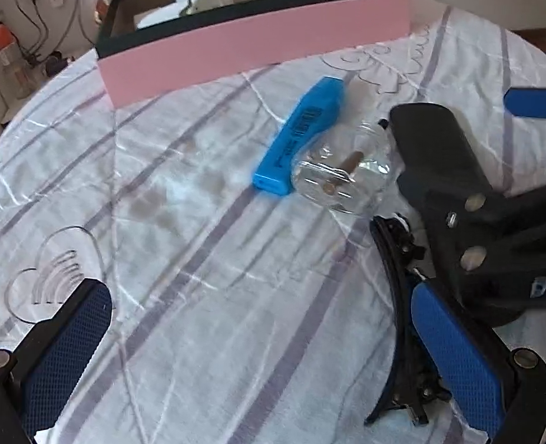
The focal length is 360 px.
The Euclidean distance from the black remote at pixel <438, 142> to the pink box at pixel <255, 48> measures 166 millimetres.
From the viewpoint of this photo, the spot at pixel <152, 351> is 136 millimetres away.
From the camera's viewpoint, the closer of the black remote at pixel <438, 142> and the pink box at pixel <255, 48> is the black remote.
